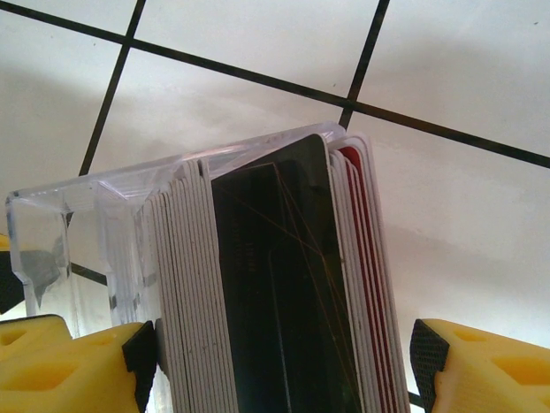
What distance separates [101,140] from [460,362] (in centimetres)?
15.2

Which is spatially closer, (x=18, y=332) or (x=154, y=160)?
(x=18, y=332)

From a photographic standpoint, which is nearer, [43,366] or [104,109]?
[43,366]

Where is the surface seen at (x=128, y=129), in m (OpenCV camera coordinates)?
(-0.063, -0.033, 0.150)

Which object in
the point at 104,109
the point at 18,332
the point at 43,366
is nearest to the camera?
the point at 43,366

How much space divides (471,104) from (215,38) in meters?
0.106

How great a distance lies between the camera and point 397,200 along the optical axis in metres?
0.135

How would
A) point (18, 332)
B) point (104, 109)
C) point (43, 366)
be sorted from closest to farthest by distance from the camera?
point (43, 366)
point (18, 332)
point (104, 109)

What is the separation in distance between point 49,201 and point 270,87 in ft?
0.347

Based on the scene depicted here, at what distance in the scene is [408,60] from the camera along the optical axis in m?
0.137

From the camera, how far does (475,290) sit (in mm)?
130

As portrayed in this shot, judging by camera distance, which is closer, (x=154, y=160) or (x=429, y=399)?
(x=429, y=399)

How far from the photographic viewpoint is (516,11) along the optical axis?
133 mm

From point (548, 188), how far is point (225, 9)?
14.6cm

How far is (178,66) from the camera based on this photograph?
0.487 feet

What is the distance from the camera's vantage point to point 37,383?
68 mm

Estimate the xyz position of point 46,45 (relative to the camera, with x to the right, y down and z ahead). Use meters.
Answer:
(-0.103, -0.072, 0.156)

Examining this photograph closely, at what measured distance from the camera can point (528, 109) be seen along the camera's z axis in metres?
0.131

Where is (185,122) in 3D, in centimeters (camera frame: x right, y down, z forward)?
(-3.8, -3.5, 14.7)

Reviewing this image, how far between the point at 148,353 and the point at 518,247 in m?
0.132

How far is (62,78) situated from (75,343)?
127 mm

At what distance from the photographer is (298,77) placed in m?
0.142

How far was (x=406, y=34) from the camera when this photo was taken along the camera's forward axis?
0.452ft
